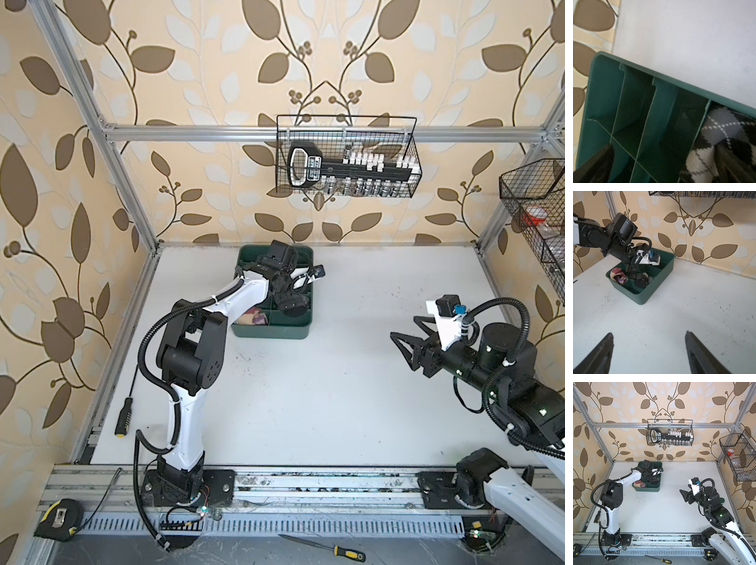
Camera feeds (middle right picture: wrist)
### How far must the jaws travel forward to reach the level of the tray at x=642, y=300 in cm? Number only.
29

